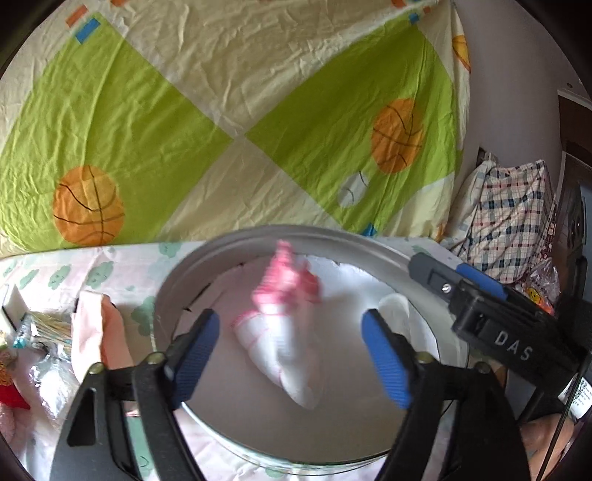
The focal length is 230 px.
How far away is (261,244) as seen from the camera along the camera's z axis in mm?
286

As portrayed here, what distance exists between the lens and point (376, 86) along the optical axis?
0.976 ft

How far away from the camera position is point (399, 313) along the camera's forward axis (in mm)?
237

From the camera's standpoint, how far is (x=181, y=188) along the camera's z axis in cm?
29.7

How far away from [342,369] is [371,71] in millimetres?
438

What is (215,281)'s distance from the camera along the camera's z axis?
0.834 ft

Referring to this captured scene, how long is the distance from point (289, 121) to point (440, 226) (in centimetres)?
42.3

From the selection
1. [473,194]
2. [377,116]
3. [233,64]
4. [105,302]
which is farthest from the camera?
[473,194]

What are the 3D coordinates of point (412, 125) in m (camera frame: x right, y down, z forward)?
(0.241, -0.251, 0.344)

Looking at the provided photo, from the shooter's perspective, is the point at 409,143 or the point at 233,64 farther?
the point at 409,143

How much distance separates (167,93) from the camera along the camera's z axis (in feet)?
0.669

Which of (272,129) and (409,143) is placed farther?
(409,143)

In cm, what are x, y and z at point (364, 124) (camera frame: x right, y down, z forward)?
(13.2, -22.5, 33.5)

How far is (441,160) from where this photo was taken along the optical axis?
0.380 meters

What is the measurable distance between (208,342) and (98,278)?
0.910 ft

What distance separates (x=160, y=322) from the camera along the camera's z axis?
0.138 metres

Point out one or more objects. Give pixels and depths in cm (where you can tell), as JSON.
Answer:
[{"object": "red toy", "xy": [9, 396]}, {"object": "pink cloth", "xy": [98, 333]}, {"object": "round metal tin", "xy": [237, 242], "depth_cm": 26.1}, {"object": "pink-edged white cloth", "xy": [285, 326]}]

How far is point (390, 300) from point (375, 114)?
31.5cm
